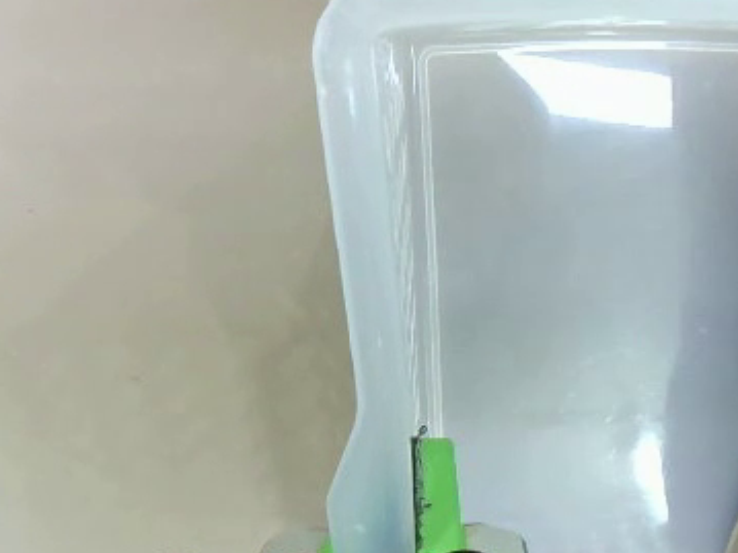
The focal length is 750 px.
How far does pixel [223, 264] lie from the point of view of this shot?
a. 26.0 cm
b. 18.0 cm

b

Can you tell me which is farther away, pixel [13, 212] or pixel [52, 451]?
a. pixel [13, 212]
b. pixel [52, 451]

b

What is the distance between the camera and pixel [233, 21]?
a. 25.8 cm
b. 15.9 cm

b

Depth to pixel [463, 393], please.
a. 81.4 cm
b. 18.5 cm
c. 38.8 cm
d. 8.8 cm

b

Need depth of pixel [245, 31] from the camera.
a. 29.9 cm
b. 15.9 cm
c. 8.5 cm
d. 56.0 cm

b

